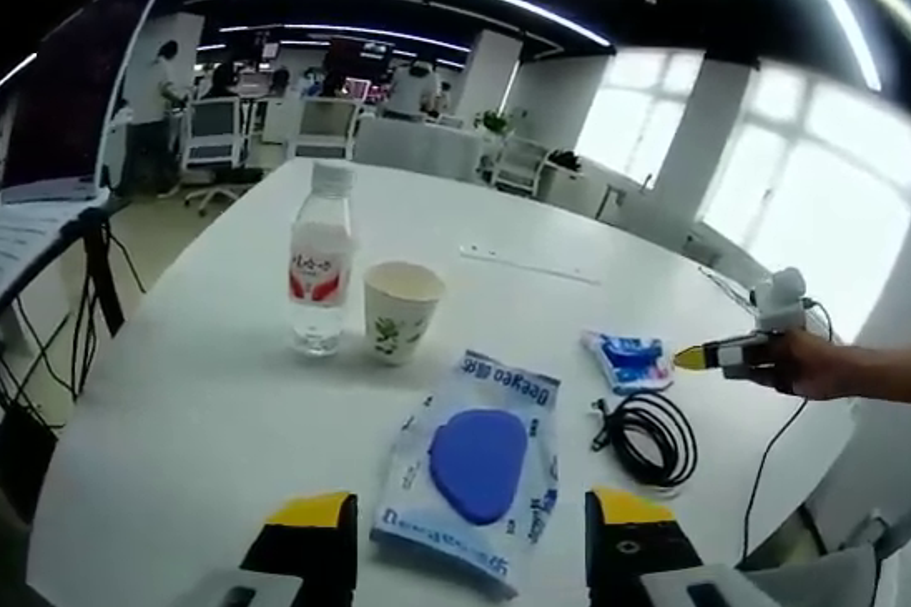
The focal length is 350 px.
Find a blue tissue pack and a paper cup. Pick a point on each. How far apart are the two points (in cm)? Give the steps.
Blue tissue pack: at (629, 358), depth ≈ 43.7 cm
Paper cup: at (401, 310), depth ≈ 28.8 cm
Offset in the image plane ≈ 27.3 cm
Depth offset = 43.7 - 28.8 = 14.9 cm
Straight-line distance = √(offset in the image plane² + depth offset²) = √(27.3² + 14.9²) = 31.1 cm
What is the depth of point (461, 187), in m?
1.010
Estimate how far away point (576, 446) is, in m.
0.320
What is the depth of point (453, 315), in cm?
43.3
